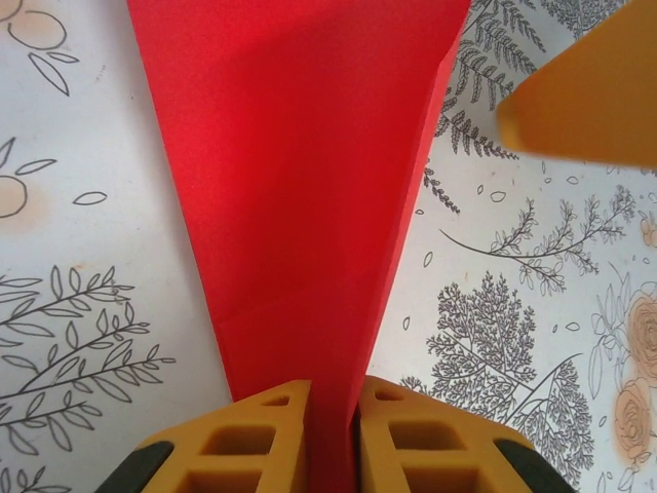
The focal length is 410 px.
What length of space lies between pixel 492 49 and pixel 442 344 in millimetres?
120

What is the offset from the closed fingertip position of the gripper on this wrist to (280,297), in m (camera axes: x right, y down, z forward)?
(-0.012, -0.023, 0.003)

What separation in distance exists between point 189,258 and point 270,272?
0.061ft

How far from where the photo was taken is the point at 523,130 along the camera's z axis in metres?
0.089

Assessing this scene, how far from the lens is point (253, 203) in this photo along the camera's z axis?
0.097m

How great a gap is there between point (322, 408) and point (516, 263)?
0.310 ft

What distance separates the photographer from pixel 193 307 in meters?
0.089

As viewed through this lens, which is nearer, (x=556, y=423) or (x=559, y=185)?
(x=556, y=423)

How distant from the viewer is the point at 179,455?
6.0cm

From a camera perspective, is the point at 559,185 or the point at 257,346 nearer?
the point at 257,346

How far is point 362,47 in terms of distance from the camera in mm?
112

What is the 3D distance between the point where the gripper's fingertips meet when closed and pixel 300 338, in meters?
0.015

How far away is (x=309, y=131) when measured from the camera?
0.104 m

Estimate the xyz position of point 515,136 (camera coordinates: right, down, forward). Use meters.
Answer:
(0.043, -0.025, 0.091)

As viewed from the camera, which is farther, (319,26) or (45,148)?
(319,26)

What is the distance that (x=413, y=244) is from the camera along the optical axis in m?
0.123

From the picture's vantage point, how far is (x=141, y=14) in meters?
0.094

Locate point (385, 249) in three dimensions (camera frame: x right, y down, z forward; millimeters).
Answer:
(16, 1, 105)

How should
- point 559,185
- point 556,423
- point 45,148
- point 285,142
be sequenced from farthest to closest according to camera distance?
point 559,185, point 556,423, point 285,142, point 45,148

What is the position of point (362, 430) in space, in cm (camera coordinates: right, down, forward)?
(0.7, 3.1, 6.8)

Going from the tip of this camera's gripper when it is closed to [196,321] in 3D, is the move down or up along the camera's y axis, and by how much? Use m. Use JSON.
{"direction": "up", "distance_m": 0.018}

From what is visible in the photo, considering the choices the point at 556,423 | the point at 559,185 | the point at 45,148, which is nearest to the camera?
the point at 45,148

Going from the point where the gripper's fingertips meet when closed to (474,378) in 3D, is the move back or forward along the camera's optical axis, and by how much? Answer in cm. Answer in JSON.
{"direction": "forward", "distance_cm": 3.2}

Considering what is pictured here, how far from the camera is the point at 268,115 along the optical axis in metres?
0.101

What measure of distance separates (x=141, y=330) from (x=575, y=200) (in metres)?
0.172

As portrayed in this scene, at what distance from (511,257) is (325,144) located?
0.083 meters
